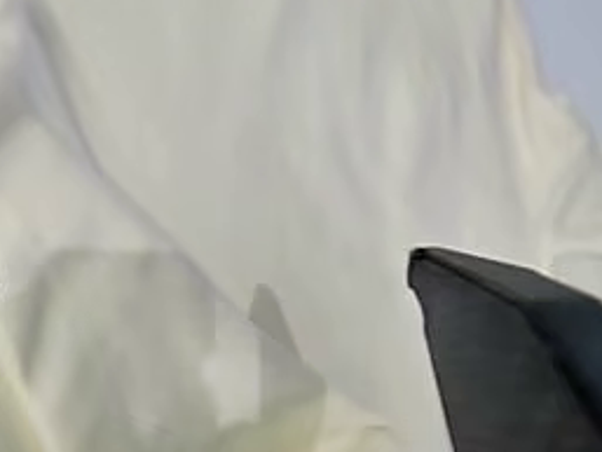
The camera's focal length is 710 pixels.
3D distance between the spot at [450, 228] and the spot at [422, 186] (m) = 0.019
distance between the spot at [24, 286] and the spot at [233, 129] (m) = 0.088
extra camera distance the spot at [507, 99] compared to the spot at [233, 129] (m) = 0.077
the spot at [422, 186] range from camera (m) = 0.270
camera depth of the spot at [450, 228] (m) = 0.272
